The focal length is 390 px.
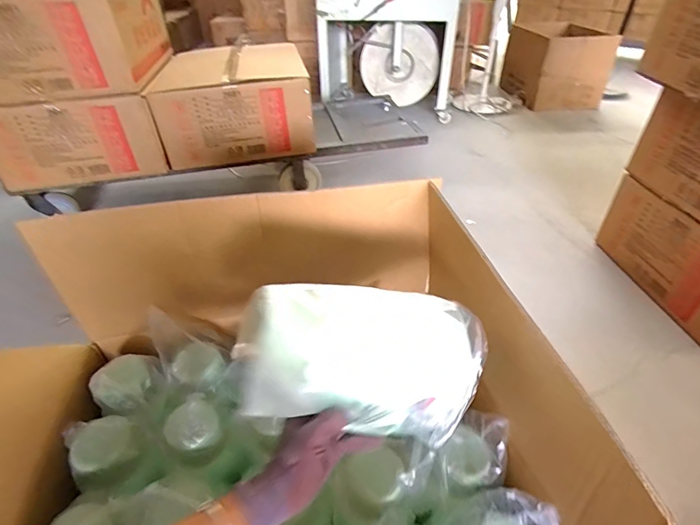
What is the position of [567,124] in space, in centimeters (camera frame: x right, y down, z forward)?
(125.2, -79.4, 225.3)

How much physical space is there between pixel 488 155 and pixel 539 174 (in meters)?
0.274

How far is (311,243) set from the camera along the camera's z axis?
72.0cm

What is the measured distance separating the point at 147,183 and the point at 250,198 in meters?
0.863

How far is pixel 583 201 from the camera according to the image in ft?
5.364

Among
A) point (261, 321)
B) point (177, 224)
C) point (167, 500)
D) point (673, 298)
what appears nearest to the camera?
point (261, 321)

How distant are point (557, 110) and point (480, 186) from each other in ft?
3.773

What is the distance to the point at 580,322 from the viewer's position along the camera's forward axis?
3.716 feet

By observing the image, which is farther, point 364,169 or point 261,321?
point 364,169

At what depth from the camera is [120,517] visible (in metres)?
0.486

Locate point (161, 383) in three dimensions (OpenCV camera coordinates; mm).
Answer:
(-313, 201, 651)

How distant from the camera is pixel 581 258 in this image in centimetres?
131.0

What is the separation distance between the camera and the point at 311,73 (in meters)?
2.207

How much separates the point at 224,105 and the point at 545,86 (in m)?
2.021

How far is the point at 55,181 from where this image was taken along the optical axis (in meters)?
1.129

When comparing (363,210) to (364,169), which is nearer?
(363,210)

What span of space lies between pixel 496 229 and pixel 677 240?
0.507m

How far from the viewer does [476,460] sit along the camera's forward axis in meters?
0.559

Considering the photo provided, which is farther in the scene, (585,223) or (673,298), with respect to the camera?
(585,223)

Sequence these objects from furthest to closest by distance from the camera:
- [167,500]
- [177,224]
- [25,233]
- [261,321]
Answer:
[25,233] → [177,224] → [167,500] → [261,321]

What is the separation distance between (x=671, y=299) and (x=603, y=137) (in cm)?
124.2

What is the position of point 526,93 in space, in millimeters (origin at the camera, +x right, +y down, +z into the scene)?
(1102, -1053, 2444)

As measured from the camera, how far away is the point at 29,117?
0.939 metres
